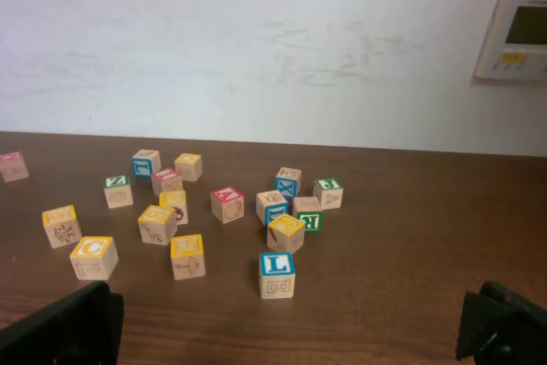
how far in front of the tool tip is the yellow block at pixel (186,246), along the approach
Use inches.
I'd say 7.7 inches.
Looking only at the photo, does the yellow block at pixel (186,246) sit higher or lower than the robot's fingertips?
In the photo, the yellow block at pixel (186,246) appears higher than the robot's fingertips.
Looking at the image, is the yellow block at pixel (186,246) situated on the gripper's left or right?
For the yellow block at pixel (186,246), it's left.
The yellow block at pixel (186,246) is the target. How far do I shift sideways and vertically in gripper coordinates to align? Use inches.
Move 3.5 inches to the left and 4.8 inches down.
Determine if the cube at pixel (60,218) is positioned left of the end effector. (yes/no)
yes
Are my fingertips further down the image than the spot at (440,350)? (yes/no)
No.
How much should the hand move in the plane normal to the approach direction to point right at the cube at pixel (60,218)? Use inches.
In the end effector's frame, pointing the fingers straight at the cube at pixel (60,218) calls for a shift of 9.3 inches to the left and 4.5 inches down.
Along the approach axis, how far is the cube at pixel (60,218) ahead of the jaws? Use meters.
The cube at pixel (60,218): 0.234 meters.
